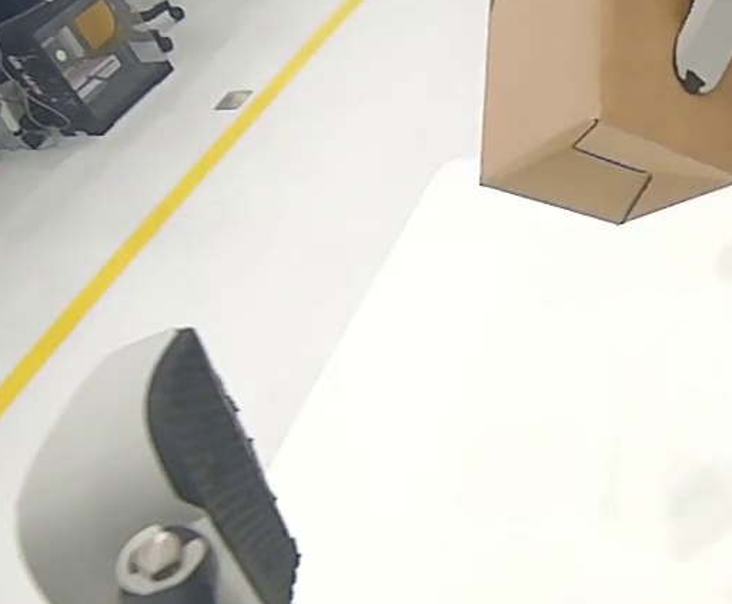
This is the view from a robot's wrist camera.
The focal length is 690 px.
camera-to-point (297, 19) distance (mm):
3243
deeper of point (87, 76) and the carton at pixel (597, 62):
point (87, 76)
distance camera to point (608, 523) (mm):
451
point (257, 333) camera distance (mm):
1842
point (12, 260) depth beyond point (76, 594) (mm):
2506
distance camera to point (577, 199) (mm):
276
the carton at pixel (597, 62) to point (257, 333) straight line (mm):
1658
